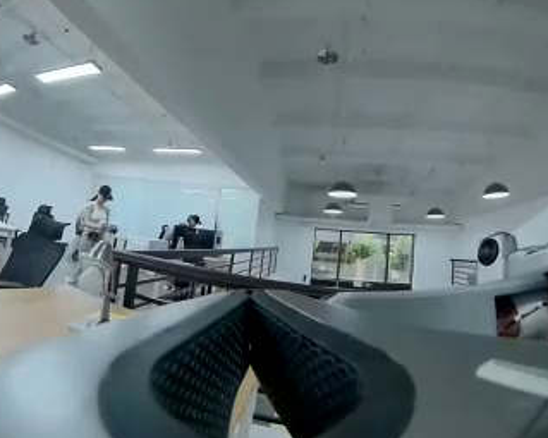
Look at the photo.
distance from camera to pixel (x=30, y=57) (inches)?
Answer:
97.8 in.
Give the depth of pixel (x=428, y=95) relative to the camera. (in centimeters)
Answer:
335.7 cm.
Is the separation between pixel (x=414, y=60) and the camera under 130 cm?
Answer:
No.
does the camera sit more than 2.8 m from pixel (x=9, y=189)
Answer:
Yes.
